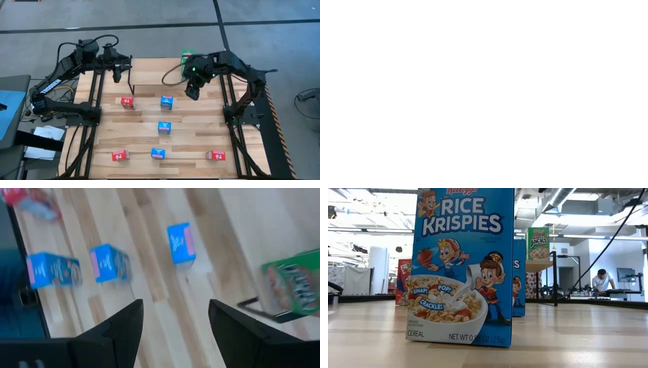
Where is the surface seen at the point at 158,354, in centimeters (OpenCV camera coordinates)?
(-1.0, 19.7, 42.4)

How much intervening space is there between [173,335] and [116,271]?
22.3 cm

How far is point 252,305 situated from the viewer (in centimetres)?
39.8

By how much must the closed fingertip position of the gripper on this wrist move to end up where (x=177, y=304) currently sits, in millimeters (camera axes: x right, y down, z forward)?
(29, 47, 313)

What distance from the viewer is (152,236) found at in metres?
0.437

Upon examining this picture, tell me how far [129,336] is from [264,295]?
0.257m

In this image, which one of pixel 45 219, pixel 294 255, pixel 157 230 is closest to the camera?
pixel 294 255

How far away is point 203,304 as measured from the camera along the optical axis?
0.414m

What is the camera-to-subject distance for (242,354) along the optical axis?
0.069 metres

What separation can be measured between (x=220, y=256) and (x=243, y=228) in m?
0.149

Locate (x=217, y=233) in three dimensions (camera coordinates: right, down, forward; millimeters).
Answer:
(142, -119, 416)

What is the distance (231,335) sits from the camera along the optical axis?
0.253ft

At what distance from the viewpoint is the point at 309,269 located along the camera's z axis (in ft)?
0.561

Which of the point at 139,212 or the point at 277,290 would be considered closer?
the point at 277,290

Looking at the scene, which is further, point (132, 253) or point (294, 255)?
point (132, 253)

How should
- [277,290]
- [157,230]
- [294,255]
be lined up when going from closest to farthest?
[277,290] → [294,255] → [157,230]

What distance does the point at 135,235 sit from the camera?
44.3 centimetres

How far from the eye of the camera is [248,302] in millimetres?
400

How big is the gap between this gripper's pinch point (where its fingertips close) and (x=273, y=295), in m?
0.213

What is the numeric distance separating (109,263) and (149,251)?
0.142m

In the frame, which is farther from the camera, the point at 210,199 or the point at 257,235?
the point at 210,199

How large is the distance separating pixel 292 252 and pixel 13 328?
717 mm

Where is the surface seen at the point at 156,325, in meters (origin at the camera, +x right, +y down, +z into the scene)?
(-0.014, 0.123, 0.427)

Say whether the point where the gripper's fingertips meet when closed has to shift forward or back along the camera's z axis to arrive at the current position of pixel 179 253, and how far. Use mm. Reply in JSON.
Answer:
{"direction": "forward", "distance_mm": 197}

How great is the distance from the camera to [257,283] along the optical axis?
0.262 metres

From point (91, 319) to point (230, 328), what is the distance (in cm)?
44.8

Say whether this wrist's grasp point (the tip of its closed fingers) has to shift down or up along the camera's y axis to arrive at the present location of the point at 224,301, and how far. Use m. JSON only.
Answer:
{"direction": "down", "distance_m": 0.038}
